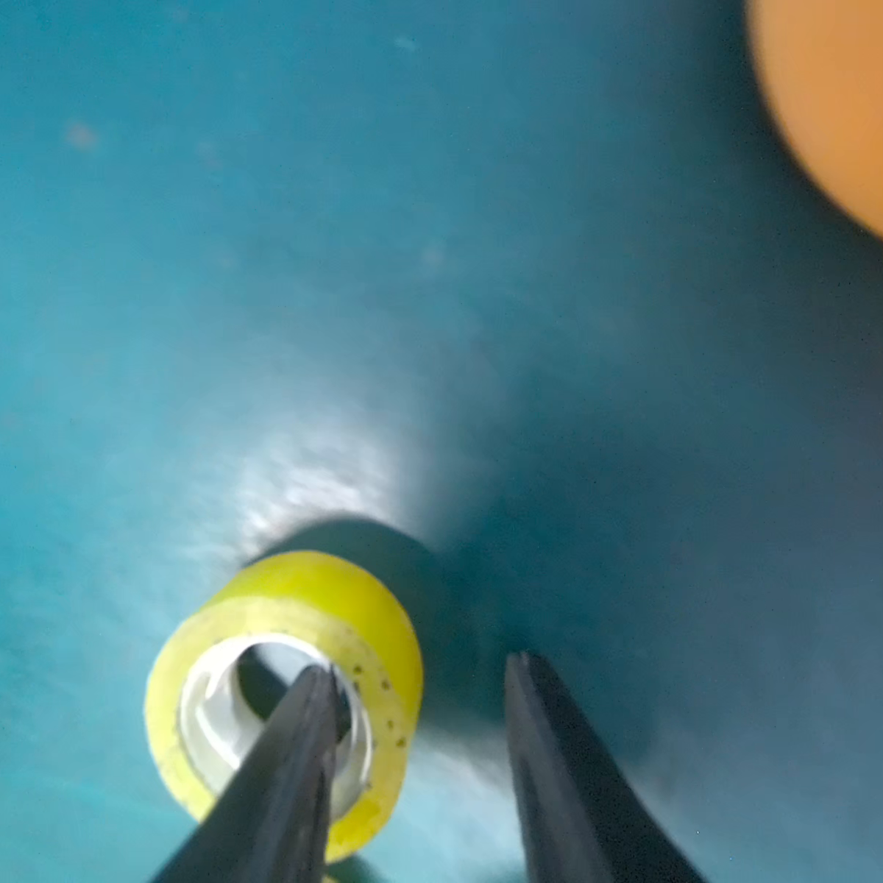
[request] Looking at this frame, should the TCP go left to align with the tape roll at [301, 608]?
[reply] yes
